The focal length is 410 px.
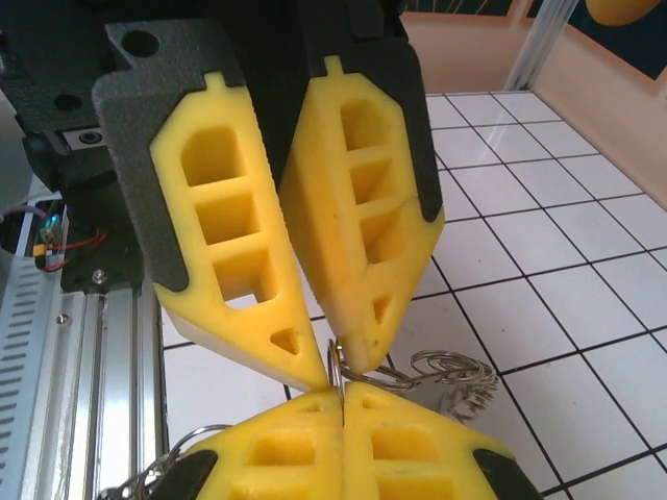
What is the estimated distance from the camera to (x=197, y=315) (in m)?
0.074

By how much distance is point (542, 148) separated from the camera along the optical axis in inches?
26.39

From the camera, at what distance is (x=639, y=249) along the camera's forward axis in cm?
53.8

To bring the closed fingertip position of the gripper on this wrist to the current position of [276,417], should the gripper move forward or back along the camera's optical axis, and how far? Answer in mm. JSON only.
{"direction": "back", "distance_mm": 18}

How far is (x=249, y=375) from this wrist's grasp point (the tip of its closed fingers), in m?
0.286

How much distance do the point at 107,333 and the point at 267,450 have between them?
1.161 ft

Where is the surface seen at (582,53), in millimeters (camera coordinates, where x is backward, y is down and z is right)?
(-736, -363, 450)

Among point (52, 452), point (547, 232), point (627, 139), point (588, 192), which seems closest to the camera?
point (52, 452)

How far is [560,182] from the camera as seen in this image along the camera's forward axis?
61.3cm

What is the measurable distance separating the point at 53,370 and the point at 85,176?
6.55 inches

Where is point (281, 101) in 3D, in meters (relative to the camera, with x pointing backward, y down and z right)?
(-0.097, -0.036, -0.012)

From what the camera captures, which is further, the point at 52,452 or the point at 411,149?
the point at 52,452

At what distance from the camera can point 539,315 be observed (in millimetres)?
446

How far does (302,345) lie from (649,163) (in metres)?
0.786

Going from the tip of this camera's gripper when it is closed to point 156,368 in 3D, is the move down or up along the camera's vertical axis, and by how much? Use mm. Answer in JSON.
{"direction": "down", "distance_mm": 63}

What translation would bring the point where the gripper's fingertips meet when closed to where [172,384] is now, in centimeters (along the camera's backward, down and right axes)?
(-25.1, 7.5, -13.7)

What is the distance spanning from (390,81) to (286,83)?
24 millimetres

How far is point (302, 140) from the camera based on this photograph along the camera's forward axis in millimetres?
92

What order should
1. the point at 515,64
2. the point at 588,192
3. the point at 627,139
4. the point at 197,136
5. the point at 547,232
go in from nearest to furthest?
the point at 197,136 → the point at 547,232 → the point at 588,192 → the point at 627,139 → the point at 515,64

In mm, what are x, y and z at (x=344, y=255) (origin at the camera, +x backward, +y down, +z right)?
(-85, 0, 2)

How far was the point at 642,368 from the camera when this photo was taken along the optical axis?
0.418 meters

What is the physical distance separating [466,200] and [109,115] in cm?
53.7

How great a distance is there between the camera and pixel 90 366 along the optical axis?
1.133 ft

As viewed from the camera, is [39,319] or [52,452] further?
[39,319]

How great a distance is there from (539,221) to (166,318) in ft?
1.555

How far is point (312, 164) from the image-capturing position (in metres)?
0.090

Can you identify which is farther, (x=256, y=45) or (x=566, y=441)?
(x=566, y=441)
